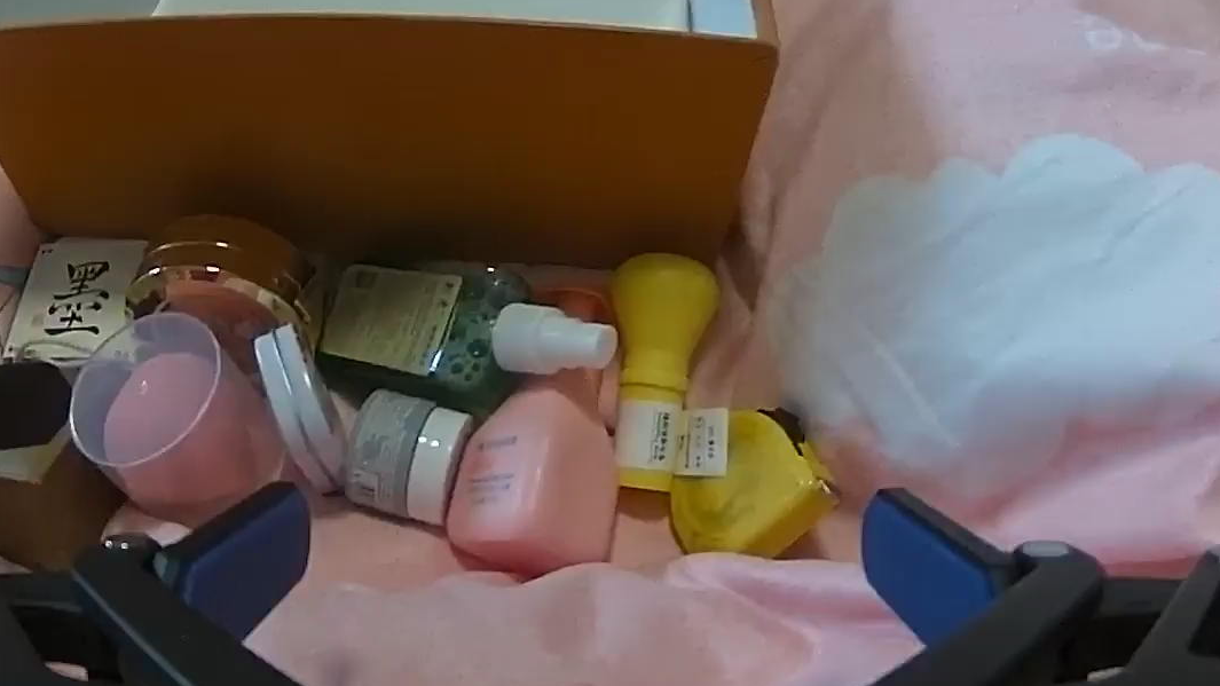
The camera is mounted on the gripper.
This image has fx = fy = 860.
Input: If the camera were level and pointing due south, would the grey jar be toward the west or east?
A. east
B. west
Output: A. east
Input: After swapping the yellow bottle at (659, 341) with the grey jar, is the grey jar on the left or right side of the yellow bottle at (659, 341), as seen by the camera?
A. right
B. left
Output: A. right
